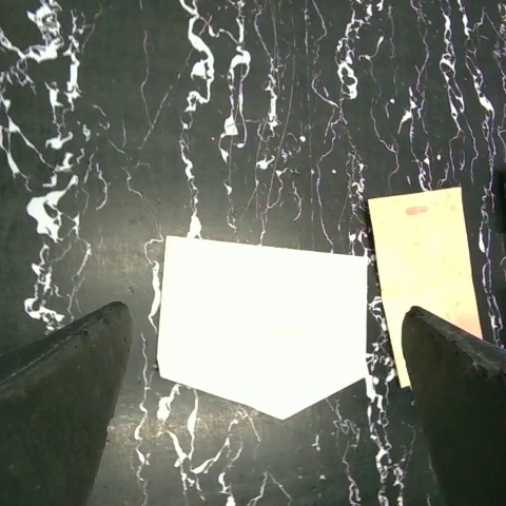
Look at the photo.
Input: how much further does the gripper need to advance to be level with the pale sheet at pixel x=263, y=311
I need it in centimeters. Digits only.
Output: 16.2
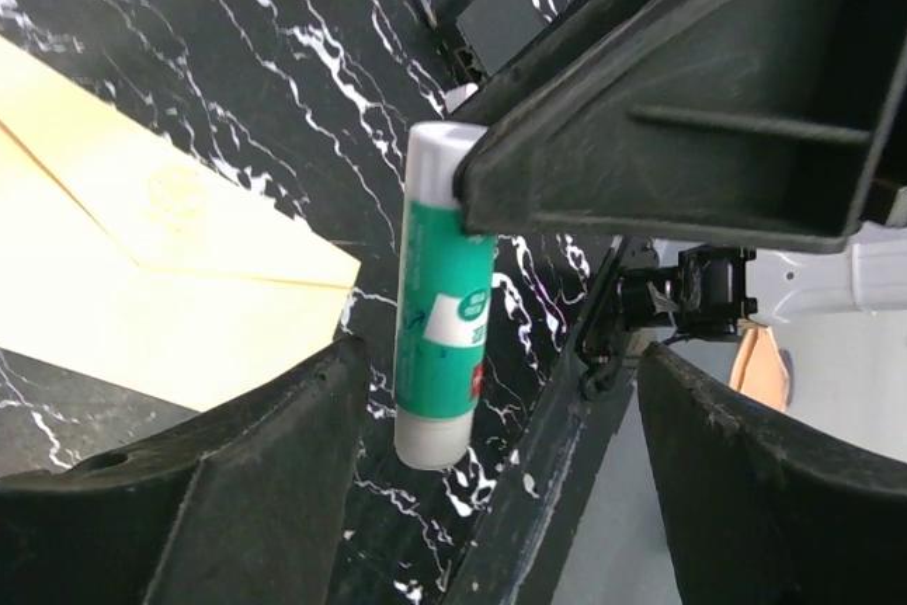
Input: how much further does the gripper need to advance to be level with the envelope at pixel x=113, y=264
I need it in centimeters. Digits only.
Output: 8.9
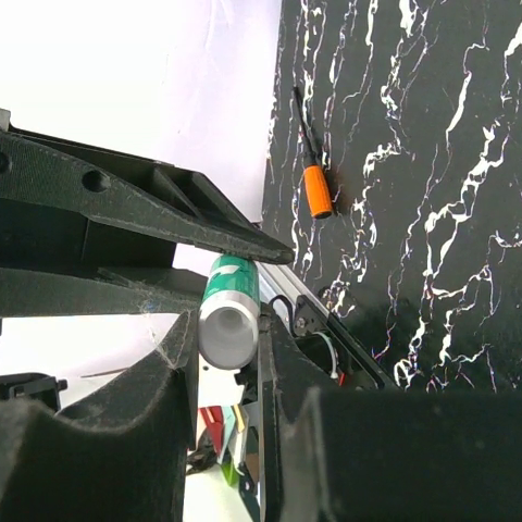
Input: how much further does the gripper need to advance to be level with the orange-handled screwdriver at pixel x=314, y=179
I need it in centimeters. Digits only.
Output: 36.5
